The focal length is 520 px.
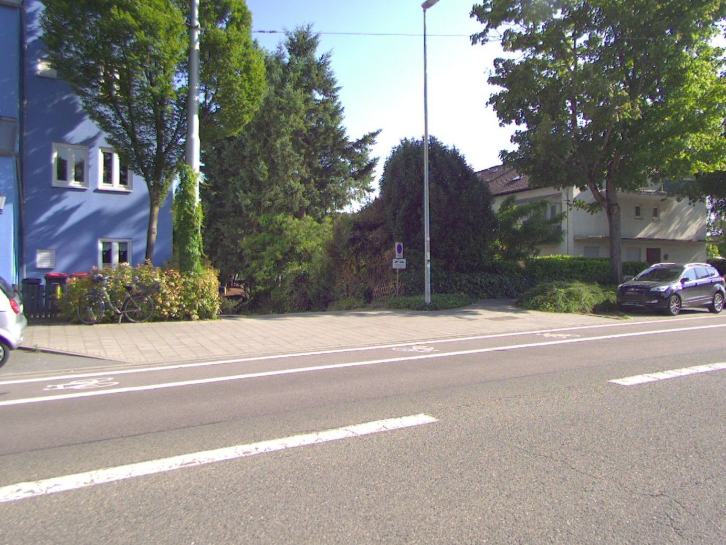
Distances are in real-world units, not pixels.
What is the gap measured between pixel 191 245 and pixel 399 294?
26.4 feet

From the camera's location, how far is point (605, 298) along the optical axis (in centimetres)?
1909

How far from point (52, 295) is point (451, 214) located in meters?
13.9

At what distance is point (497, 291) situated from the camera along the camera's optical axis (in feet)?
74.1

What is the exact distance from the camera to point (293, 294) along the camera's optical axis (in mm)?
27568

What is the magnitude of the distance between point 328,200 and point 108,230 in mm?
18080

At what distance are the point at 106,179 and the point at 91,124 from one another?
3840 mm

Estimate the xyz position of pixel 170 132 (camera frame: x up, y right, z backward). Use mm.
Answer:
(3740, -5367, -14104)

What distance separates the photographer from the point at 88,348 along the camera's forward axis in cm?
924

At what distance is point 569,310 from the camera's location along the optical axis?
17.0m

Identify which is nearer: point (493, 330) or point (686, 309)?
point (493, 330)

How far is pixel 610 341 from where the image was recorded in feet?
32.8

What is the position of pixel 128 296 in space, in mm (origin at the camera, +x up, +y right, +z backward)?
(-553, -5711, -12385)

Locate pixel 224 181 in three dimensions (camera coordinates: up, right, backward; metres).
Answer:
(6.69, -10.57, -38.93)

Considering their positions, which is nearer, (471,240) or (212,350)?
(212,350)

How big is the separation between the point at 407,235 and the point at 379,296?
8.68ft

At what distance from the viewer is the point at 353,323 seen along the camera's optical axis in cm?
1336

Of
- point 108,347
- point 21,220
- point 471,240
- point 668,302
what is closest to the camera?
point 108,347

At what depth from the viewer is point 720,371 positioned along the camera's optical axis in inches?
277

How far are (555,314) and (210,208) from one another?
1015 inches

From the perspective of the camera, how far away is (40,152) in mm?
14758

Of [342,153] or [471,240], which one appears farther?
[342,153]

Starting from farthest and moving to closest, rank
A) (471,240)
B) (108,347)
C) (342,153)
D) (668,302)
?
1. (342,153)
2. (471,240)
3. (668,302)
4. (108,347)
